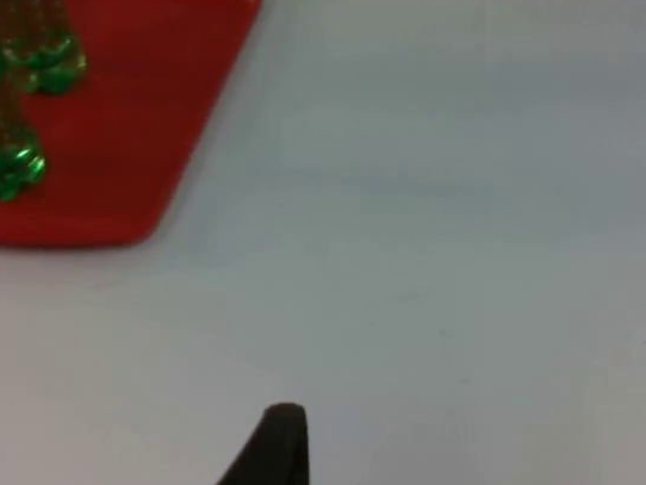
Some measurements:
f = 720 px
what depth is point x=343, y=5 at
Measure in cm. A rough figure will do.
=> ~69 cm
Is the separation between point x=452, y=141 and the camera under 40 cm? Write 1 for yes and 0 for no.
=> 0
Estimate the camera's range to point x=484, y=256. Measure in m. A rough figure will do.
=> ~0.49 m
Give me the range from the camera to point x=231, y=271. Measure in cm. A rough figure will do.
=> ~49 cm
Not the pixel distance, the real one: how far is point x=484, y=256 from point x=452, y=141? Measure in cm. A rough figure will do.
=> ~12 cm
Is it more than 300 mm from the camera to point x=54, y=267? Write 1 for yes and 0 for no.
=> 1
